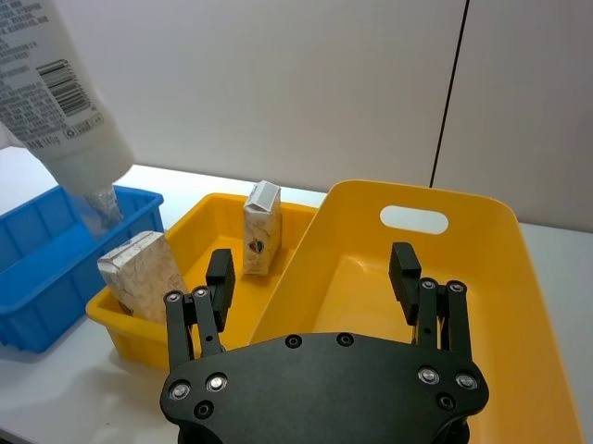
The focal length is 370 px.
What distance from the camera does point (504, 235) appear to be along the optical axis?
349 millimetres

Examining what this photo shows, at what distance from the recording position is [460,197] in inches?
14.61

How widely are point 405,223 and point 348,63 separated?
0.785 ft

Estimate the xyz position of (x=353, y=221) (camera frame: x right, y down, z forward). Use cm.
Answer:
(6.5, 0.2, 42.7)

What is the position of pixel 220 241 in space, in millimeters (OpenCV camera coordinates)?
(-110, 31, 522)

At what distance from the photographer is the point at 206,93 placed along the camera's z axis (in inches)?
22.56

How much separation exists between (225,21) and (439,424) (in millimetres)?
541

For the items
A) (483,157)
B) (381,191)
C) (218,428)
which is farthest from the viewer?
(483,157)

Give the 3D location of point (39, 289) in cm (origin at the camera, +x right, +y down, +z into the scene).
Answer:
(-25.0, 6.8, 34.9)

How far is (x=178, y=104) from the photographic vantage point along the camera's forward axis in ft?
1.979

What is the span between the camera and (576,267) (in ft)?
1.486

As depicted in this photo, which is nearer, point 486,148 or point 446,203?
point 446,203

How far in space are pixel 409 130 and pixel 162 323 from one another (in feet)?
1.280

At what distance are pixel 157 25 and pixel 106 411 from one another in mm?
512

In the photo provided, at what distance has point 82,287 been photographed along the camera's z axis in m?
0.404

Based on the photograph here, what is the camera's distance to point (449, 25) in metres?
0.419

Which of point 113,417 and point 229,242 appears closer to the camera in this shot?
point 113,417

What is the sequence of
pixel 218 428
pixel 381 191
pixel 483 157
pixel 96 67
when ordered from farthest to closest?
pixel 96 67, pixel 483 157, pixel 381 191, pixel 218 428

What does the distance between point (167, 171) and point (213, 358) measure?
2.102 ft

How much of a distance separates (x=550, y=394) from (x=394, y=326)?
0.550ft

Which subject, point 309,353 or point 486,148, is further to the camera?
point 486,148

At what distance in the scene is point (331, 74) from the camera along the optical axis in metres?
0.491

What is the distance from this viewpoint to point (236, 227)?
51.2cm
